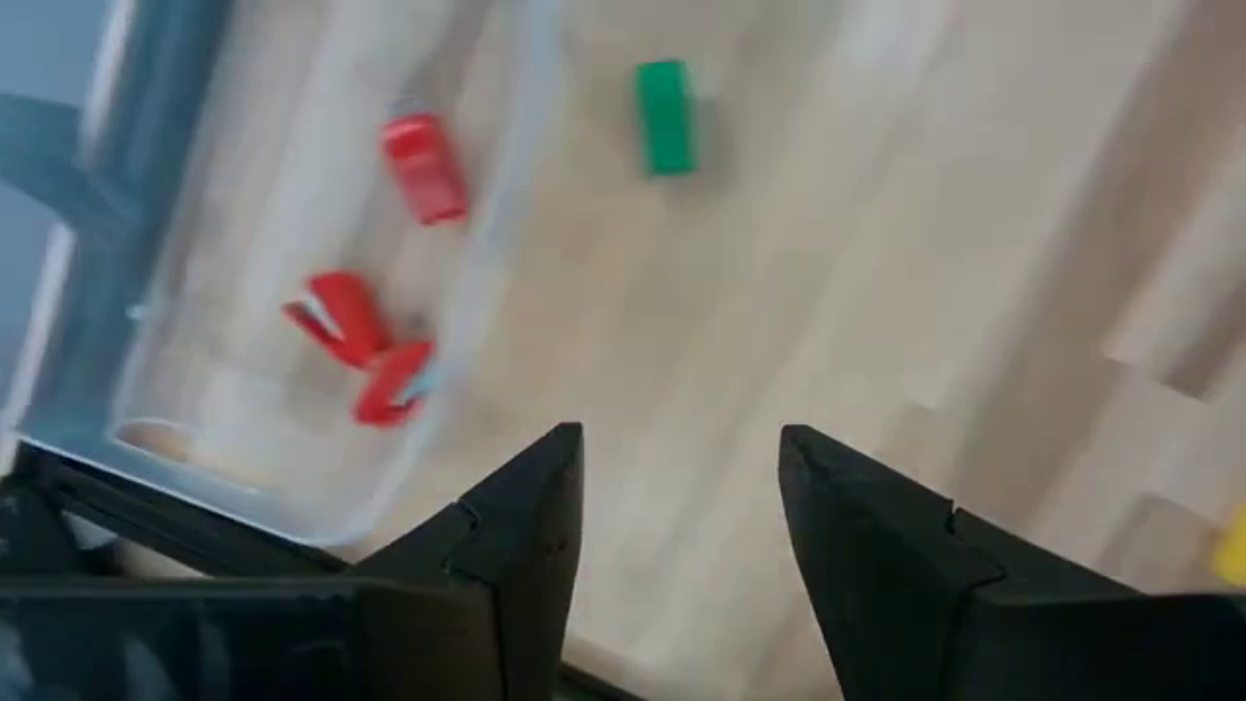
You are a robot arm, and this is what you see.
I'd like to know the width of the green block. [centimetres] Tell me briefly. Around 1.7 centimeters, I'd say.
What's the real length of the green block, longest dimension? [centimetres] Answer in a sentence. That's around 3.7 centimeters.
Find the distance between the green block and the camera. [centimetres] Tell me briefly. Around 21.6 centimeters.
